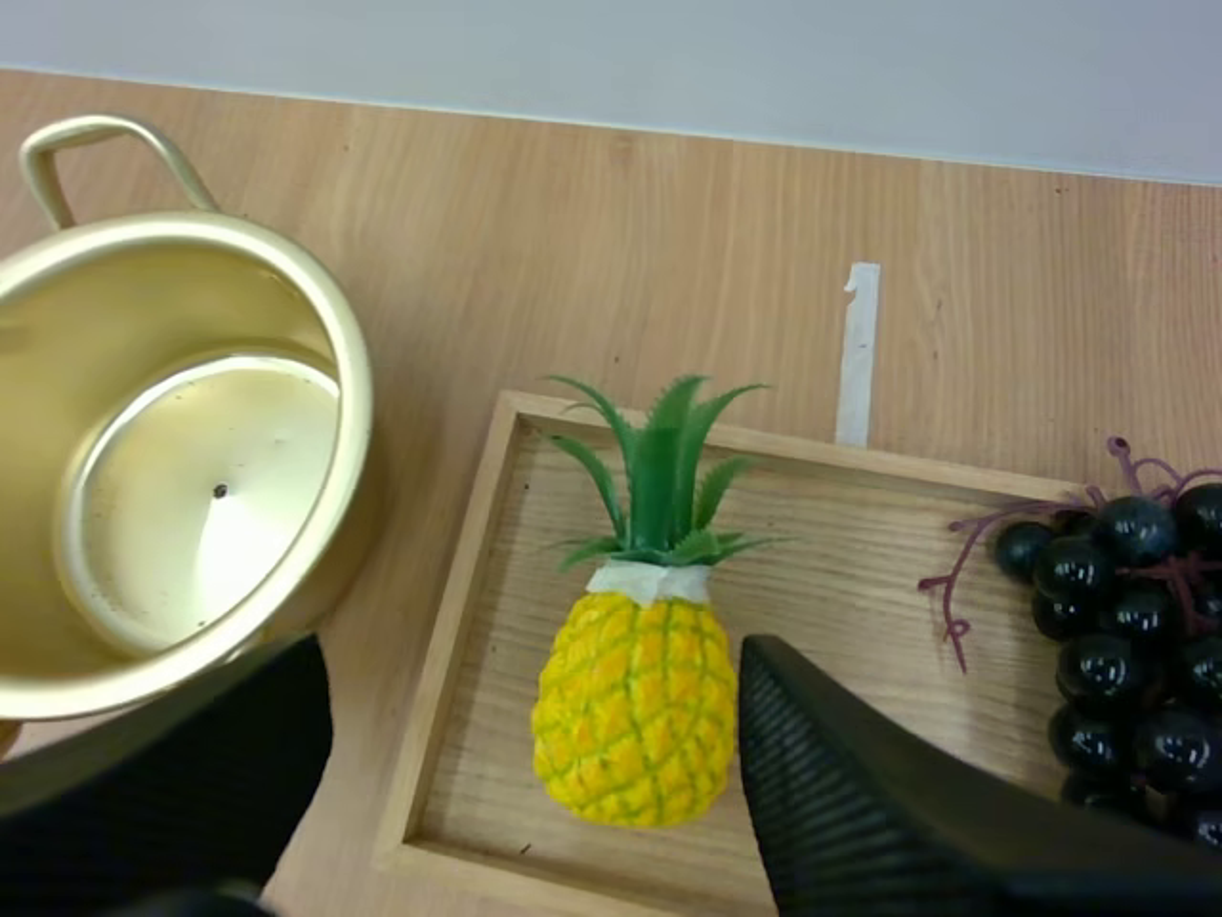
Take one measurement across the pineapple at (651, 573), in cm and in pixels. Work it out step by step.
Actual span: about 11.5 cm
Endpoints: (636, 826), (662, 392)
Span in the image = sqrt((662 - 636)^2 + (826 - 392)^2) = 435 px
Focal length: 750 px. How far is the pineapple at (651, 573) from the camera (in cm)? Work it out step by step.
Depth = focal length * actual span / span in the image = 750 * 11.5 / 435 = 19.8 cm
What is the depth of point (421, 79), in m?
0.338
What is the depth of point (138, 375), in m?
0.290
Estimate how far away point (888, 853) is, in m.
0.066
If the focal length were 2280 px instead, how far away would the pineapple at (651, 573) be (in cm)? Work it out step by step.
Depth = focal length * actual span / span in the image = 2280 * 11.5 / 435 = 60.3 cm
